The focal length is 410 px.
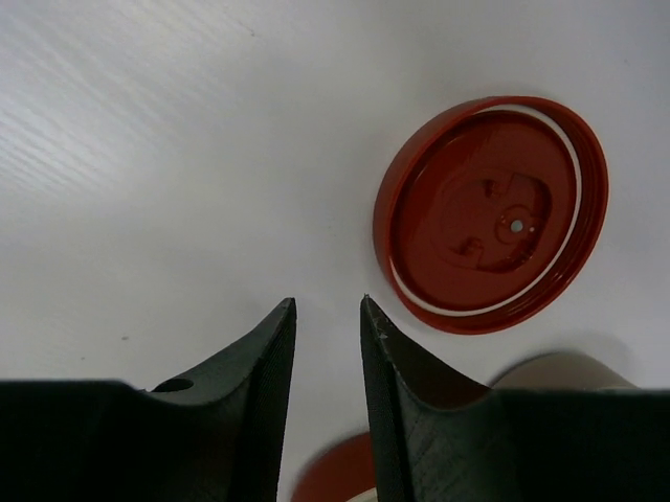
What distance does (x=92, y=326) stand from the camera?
0.18 meters

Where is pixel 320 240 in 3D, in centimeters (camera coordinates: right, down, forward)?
(-0.7, -0.7, 19.0)

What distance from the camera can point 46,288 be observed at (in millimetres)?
170

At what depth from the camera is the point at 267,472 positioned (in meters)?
0.09

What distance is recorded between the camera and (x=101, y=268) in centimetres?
17.2

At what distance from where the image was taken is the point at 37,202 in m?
0.16

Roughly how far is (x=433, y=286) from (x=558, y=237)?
0.07 metres

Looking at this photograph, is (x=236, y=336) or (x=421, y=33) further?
(x=236, y=336)

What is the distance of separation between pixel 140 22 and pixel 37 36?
3.4 centimetres

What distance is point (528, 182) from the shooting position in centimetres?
19.9

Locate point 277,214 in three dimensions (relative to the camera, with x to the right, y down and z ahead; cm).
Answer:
(-2.5, -1.7, 18.1)

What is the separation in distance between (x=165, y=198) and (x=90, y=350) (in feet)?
0.26

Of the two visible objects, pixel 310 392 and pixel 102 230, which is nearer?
pixel 102 230

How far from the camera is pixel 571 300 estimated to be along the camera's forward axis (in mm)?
241

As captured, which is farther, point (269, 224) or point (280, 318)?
point (269, 224)

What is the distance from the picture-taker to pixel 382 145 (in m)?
0.18

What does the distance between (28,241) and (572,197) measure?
24.6cm
